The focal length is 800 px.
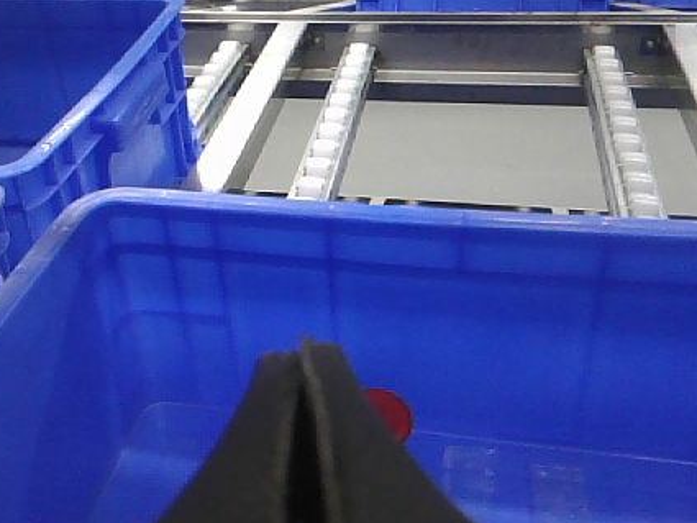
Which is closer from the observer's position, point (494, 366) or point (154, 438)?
point (494, 366)

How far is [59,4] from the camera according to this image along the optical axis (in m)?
0.69

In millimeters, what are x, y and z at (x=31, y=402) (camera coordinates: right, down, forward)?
(-151, 67, 383)

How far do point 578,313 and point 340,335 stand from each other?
0.415 ft

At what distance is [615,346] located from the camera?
0.43 metres

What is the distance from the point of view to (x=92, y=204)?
0.43m

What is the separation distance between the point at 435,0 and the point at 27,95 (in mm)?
701

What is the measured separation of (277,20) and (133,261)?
0.62 m

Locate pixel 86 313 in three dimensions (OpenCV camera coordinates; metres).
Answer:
(-0.142, 0.028, 0.431)

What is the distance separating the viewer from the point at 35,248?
1.299 ft

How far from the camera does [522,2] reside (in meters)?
1.22

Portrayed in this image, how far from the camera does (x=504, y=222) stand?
1.305ft

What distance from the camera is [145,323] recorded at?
475 mm

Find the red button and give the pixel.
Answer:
(392, 417)

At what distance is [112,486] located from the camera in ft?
1.54

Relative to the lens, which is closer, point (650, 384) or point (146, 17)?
point (650, 384)

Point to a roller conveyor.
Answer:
(330, 118)

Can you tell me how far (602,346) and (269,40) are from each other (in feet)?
2.23
